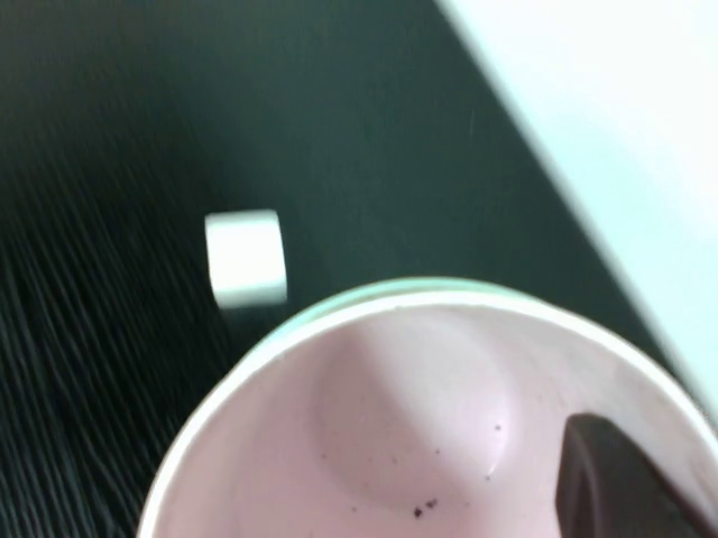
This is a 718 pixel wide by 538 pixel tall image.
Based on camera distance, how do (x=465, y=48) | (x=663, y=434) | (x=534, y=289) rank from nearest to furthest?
(x=663, y=434)
(x=534, y=289)
(x=465, y=48)

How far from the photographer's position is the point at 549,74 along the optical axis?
407mm

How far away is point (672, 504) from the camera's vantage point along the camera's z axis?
86mm

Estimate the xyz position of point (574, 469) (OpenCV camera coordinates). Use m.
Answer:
(0.035, 0.030, 0.108)

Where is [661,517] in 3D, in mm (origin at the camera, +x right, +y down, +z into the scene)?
(38, 29, 83)

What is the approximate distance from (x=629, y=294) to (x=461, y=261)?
0.302 feet

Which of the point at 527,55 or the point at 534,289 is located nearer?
the point at 534,289

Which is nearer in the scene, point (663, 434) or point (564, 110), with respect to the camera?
point (663, 434)

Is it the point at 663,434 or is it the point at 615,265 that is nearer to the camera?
the point at 663,434

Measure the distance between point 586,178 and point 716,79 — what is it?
4.34 inches

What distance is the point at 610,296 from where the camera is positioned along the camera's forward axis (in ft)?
1.19

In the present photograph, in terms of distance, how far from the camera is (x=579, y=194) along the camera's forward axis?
15.05 inches

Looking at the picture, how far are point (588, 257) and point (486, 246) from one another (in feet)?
0.18

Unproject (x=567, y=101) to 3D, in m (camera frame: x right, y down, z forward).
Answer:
(0.127, -0.104, 0.401)

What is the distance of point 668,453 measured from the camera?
0.10m

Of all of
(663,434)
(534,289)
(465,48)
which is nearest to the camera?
(663,434)

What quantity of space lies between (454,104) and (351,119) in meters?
0.06

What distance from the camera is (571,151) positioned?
39.1cm

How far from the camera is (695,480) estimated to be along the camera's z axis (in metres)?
0.10

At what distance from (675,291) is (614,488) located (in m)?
0.31

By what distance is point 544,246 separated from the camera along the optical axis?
0.37 meters

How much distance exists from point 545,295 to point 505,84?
13.1 cm

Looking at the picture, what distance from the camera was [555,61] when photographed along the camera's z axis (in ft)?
1.34
